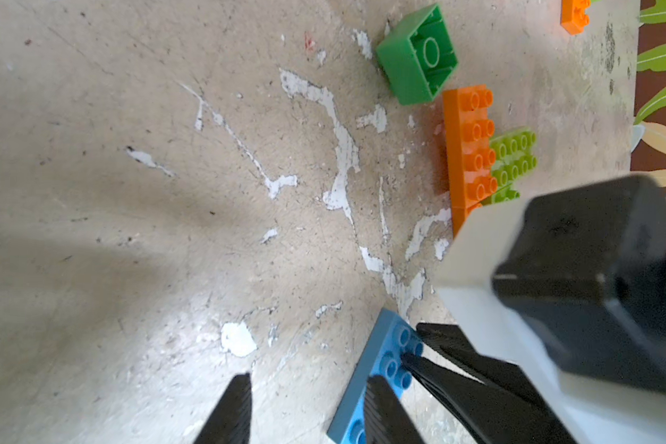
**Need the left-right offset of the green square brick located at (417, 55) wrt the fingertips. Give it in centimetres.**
right: 5.1 centimetres

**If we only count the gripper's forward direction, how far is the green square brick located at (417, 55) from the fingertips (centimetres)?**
11.8 centimetres

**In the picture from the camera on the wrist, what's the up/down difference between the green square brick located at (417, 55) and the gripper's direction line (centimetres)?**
up: 6.7 centimetres

